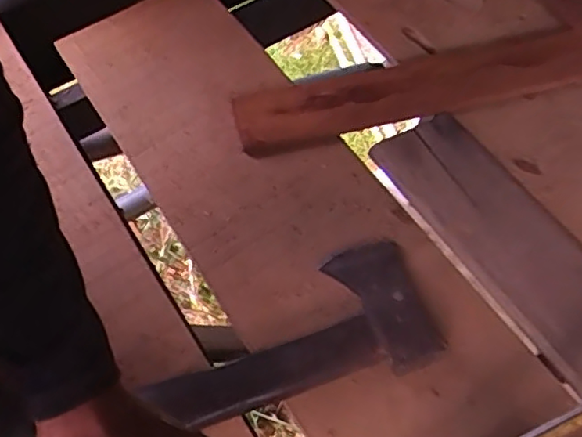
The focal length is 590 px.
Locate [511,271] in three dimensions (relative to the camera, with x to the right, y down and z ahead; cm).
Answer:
(19.0, 4.6, 52.4)

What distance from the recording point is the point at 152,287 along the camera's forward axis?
1.705 feet

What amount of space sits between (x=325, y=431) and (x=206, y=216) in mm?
216

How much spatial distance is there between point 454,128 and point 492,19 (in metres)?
0.178

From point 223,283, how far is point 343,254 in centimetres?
11.1

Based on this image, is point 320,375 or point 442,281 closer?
point 320,375

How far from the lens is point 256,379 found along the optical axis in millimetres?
465

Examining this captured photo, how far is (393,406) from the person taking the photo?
478mm

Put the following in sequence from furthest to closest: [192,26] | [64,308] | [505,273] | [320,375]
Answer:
[192,26] → [505,273] → [320,375] → [64,308]

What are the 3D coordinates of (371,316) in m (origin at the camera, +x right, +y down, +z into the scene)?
(0.067, 0.081, 0.497)

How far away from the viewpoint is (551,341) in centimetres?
50.4

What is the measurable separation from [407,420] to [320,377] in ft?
0.257

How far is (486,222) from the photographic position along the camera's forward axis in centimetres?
55.1

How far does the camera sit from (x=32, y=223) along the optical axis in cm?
30.5

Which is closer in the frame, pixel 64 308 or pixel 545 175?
pixel 64 308

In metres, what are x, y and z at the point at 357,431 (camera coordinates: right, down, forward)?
(0.052, 0.168, 0.467)

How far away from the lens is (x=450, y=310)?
52.4cm

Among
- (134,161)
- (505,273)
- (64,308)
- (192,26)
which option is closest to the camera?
(64,308)

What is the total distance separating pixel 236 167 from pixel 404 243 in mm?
175

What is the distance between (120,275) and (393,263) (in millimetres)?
243

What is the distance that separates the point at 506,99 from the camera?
2.070ft

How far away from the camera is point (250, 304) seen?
1.676 feet

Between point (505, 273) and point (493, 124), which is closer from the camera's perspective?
point (505, 273)
